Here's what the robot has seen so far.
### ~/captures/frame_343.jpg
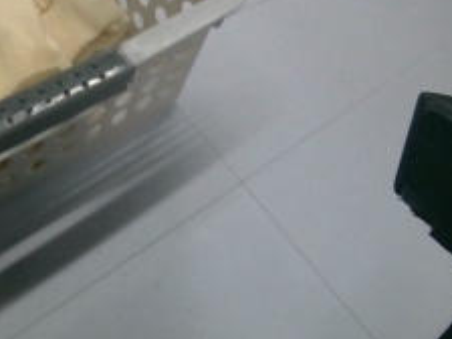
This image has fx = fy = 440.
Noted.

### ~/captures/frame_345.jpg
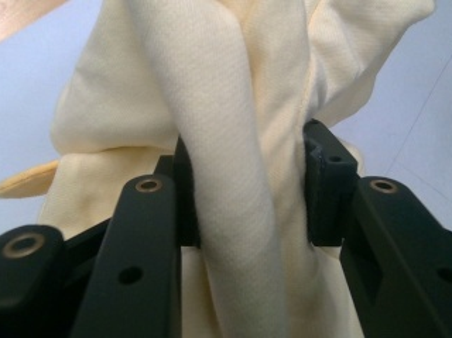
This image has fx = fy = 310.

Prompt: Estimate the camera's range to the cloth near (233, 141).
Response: 3 inches

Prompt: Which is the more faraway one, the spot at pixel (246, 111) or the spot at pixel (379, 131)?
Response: the spot at pixel (379, 131)

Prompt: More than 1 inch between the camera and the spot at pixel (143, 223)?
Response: yes

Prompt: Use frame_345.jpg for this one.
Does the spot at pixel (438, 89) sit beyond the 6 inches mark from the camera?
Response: yes

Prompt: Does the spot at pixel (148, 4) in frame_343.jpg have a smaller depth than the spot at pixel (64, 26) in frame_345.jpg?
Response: yes

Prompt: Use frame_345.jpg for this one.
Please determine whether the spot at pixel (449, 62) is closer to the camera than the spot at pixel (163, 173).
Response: no

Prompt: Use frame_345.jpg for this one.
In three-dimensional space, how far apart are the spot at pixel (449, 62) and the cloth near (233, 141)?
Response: 13 inches

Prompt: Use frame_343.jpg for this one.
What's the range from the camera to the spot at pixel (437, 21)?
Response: 13 inches

